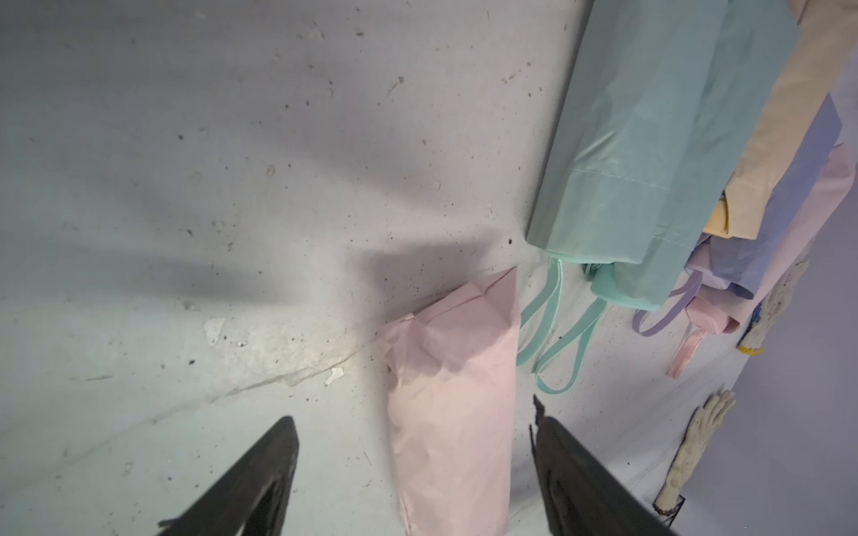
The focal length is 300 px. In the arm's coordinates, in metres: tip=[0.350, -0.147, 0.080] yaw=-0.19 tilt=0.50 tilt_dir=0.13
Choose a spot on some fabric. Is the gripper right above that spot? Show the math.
Fabric: pixel (448, 349)
Spot straight below the gripper: (393, 385)
Error right in the image: about 0.023 m
Error up in the image: about 0.009 m
Image right, in the arm's axes = (cos(yaw), sin(yaw)) = (cos(-0.19), sin(-0.19)) = (0.982, -0.189)
Image up, in the arm's axes = (-sin(yaw), cos(yaw)) = (0.189, 0.982)
Move = error right * image right + error up * image up = 0.023 * (0.982, -0.189) + 0.009 * (0.189, 0.982) = (0.024, 0.004) m
New position = tip + move = (0.350, -0.147) + (0.024, 0.004) = (0.374, -0.143) m
Distance to move = sqrt(0.024^2 + 0.004^2) = 0.024 m
Lined up (within 0.02 m)? 0.024 >= 0.02, so no
